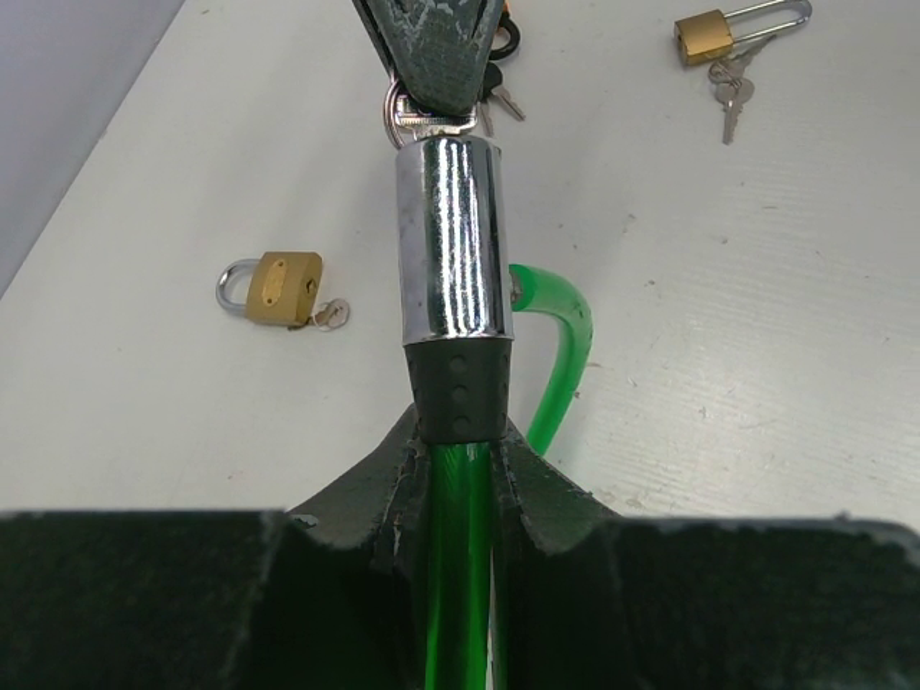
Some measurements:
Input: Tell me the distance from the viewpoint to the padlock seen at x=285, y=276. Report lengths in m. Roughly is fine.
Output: 0.35 m
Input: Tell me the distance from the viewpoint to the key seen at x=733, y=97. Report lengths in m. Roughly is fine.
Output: 0.32 m
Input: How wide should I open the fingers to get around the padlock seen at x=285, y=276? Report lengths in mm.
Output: 48 mm
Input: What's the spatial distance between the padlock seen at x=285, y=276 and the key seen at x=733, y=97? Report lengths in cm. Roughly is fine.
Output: 29 cm
